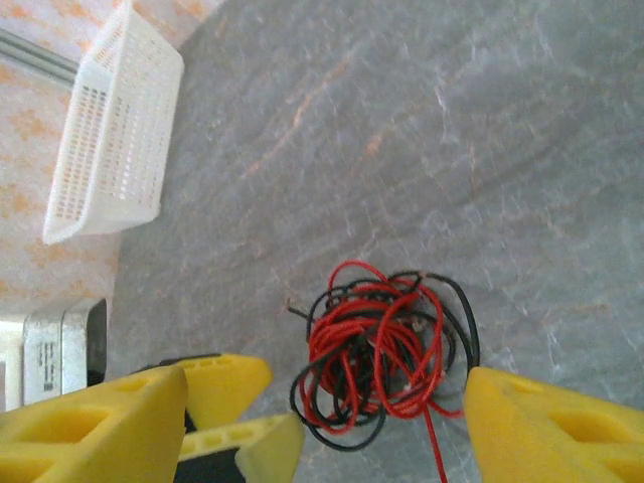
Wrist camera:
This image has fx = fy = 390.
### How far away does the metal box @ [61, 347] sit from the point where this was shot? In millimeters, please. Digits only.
166

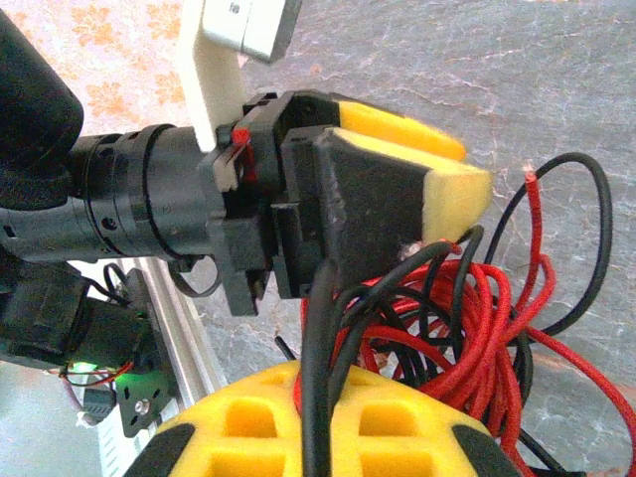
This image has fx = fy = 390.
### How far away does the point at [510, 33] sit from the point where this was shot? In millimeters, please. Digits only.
293

